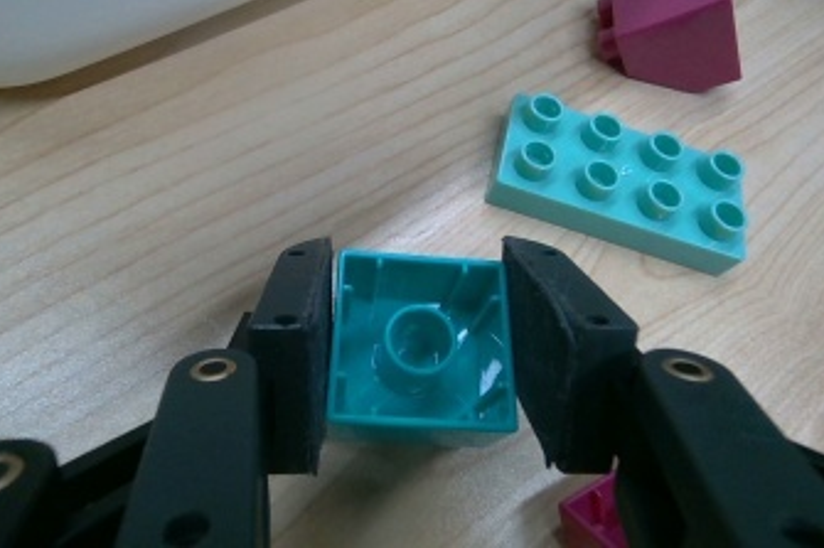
Quick one: in the image, is the magenta brick at [665, 40] down or up from the teal block at [611, 180]? -> Up
In which direction, left or right, would the magenta brick at [665, 40] need to slide to be horizontally centred in this wrist-camera image? -> Left
Considering only horizontal position, should the teal block at [611, 180] be moved right or left to be centred in the frame? -> Left
